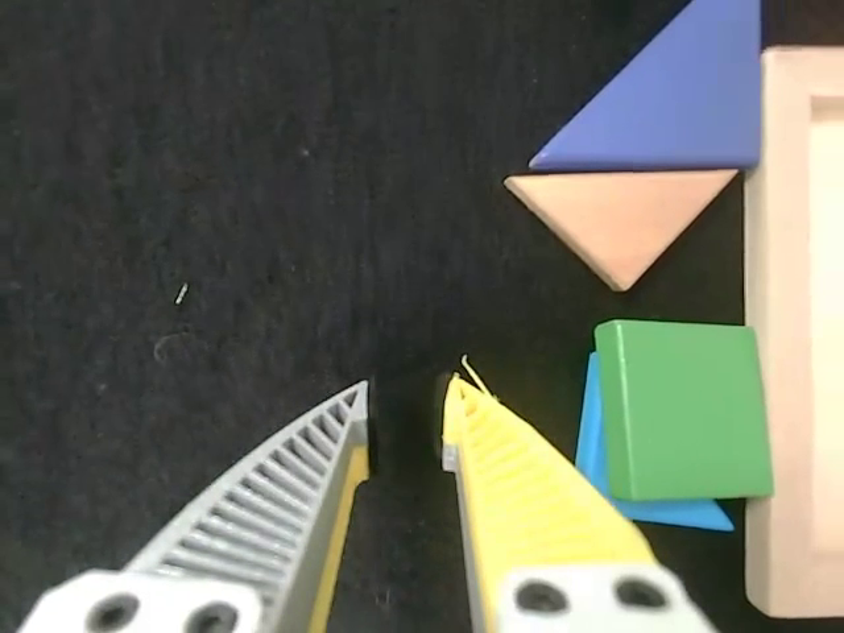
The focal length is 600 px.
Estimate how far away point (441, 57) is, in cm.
13.2
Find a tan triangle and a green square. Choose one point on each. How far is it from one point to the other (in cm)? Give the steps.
Tan triangle: pixel (620, 218), depth ≈ 12.5 cm
Green square: pixel (679, 410), depth ≈ 12.2 cm
Difference in the image plane ≈ 4.1 cm
Depth difference = 12.5 − 12.2 = 0.3 cm
Distance = √(difference in the image plane² + depth difference²) = √(4.1² + 0.3²) = 4.1 cm
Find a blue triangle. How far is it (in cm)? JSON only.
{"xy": [679, 107], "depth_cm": 12.7}
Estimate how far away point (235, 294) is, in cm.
13.3
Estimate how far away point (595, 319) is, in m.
0.133
